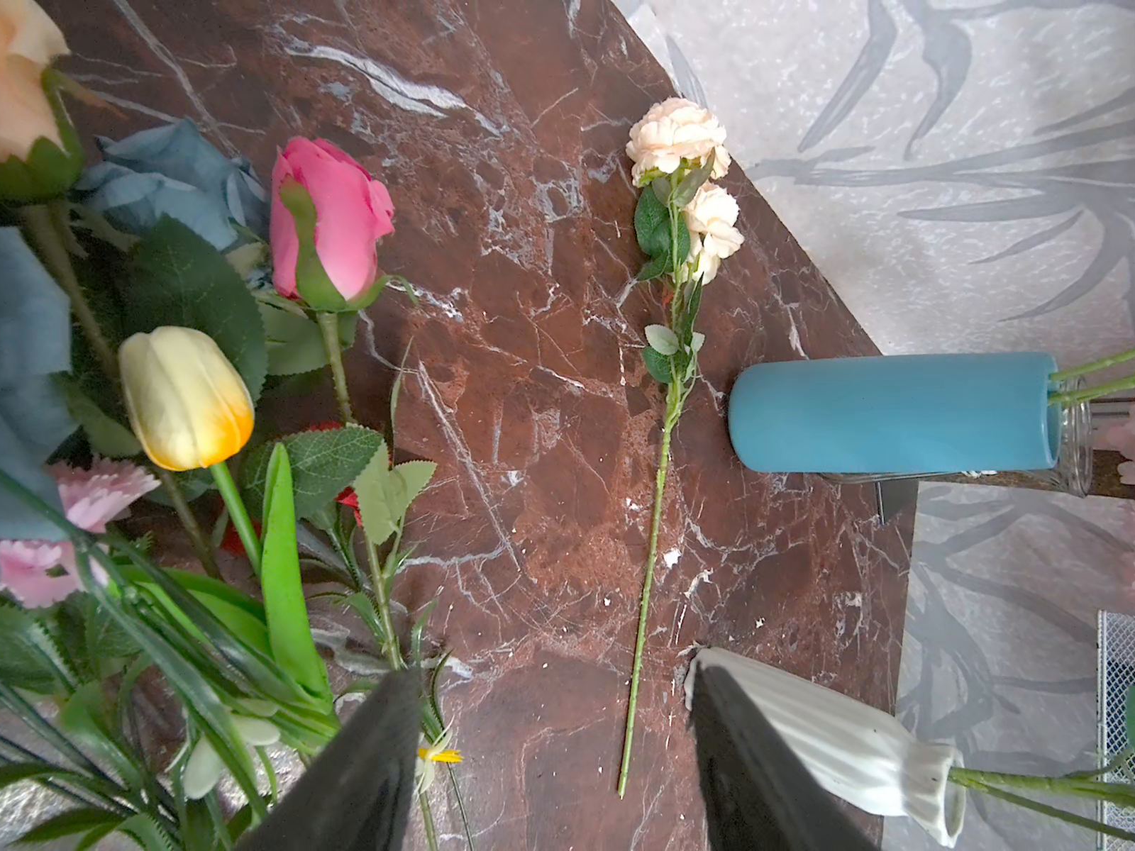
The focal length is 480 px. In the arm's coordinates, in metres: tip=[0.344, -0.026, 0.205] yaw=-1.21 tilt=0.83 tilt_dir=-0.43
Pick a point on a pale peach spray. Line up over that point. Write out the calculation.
Pale peach spray: pixel (679, 148)
Where the gripper would land: (338, 557)
Gap right in the image ~ 0.211 m
Gap up in the image ~ 0.253 m
Image right, in the arm's axes = (cos(yaw), sin(yaw)) = (cos(-1.21), sin(-1.21)) = (0.353, -0.936)
Image up, in the arm's axes = (-sin(yaw), cos(yaw)) = (0.936, 0.353)
Move = gap right * image right + gap up * image up = 0.211 * (0.353, -0.936) + 0.253 * (0.936, 0.353) = (0.311, -0.108) m
New position = tip + move = (0.344, -0.026) + (0.311, -0.108) = (0.655, -0.134) m
Distance to move = sqrt(0.311**2 + (-0.108)**2) = 0.329 m
Already lined up (within 0.02 m)? 0.329 >= 0.02, so no
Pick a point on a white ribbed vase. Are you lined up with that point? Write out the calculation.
White ribbed vase: pixel (851, 745)
Where the gripper would land: (338, 557)
Gap right in the image ~ 0.289 m
Gap up in the image ~ -0.130 m
Image right, in the arm's axes = (cos(yaw), sin(yaw)) = (cos(-1.21), sin(-1.21)) = (0.353, -0.936)
Image up, in the arm's axes = (-sin(yaw), cos(yaw)) = (0.936, 0.353)
Move = gap right * image right + gap up * image up = 0.289 * (0.353, -0.936) + (-0.130) * (0.936, 0.353) = (-0.020, -0.316) m
New position = tip + move = (0.344, -0.026) + (-0.020, -0.316) = (0.324, -0.342) m
Distance to move = sqrt((-0.020)**2 + (-0.316)**2) = 0.317 m
Lined up (within 0.02 m)? 0.317 >= 0.02, so no
